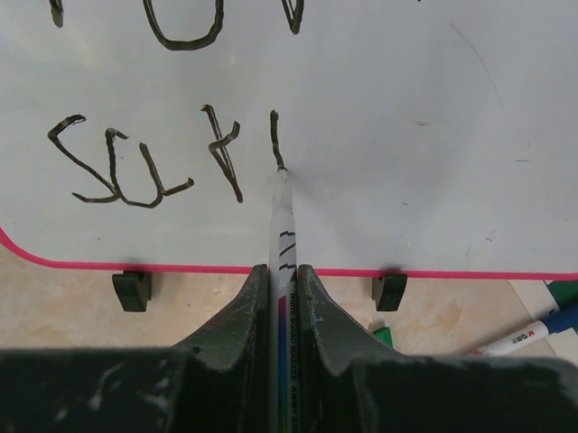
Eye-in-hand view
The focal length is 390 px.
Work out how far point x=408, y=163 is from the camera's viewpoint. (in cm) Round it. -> 17 centimetres.
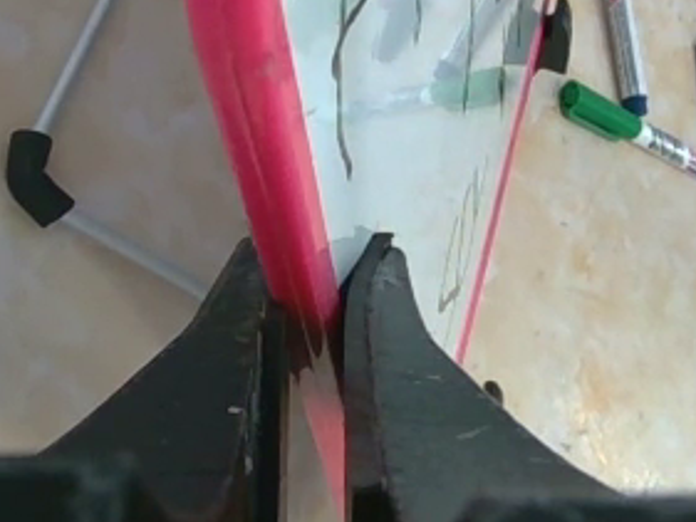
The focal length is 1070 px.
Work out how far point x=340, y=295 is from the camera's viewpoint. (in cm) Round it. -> 13 centimetres.
